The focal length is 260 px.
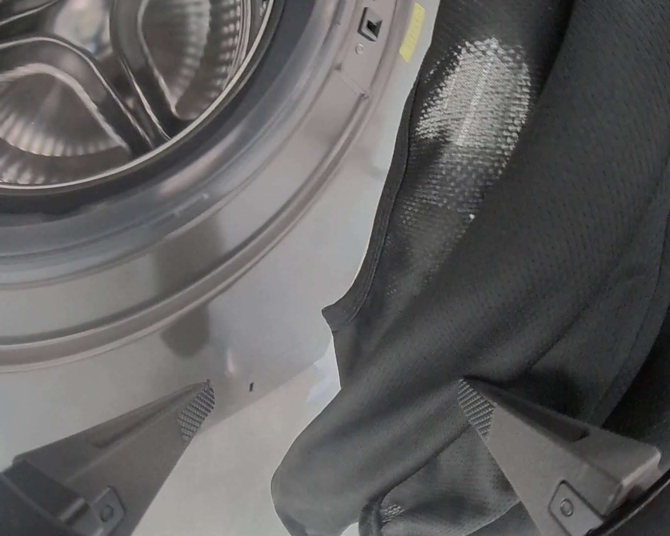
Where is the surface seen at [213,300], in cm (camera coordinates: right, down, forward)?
(-9.4, 2.6, 19.1)

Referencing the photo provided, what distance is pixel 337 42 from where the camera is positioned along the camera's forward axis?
5.69 inches

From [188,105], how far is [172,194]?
1.083 ft

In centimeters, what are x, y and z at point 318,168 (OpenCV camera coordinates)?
(-1.3, -8.1, 20.4)

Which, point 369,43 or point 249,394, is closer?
point 369,43

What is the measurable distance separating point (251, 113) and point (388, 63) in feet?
0.431

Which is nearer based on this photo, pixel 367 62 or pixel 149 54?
pixel 367 62

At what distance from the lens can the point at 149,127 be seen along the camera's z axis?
306 millimetres

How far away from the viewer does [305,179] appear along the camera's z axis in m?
0.201

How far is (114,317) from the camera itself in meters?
0.139

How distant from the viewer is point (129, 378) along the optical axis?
0.538 feet

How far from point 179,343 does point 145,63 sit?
37.6 cm

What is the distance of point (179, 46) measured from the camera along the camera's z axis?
0.272m

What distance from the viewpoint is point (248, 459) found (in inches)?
11.52

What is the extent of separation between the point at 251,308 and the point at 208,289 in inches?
2.10

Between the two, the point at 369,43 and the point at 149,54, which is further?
the point at 149,54

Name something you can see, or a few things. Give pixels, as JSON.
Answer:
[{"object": "drum", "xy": [81, 20]}, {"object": "cloth", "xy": [571, 201]}]

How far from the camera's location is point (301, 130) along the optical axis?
0.563 feet
